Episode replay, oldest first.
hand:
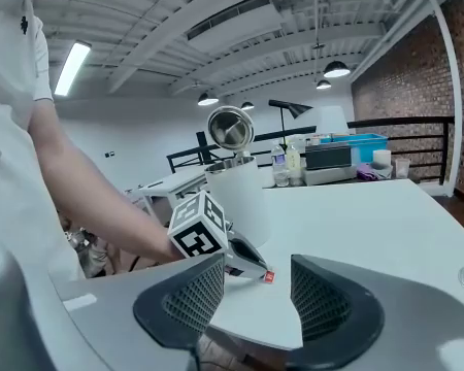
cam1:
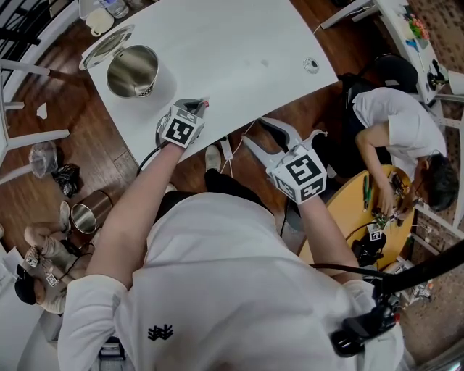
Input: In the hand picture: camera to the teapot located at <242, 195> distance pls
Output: 0.35 m.
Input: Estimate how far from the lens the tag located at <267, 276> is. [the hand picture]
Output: 0.29 m.
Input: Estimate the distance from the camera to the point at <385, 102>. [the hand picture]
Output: 2.36 m.
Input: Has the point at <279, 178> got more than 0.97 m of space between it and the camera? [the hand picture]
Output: No.
